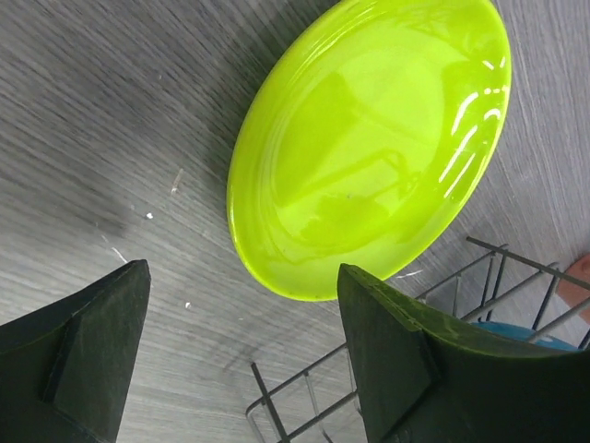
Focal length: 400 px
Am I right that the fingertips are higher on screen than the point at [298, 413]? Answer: Yes
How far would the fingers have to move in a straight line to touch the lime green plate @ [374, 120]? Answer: Approximately 9.2 centimetres
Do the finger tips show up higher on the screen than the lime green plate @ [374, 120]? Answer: No
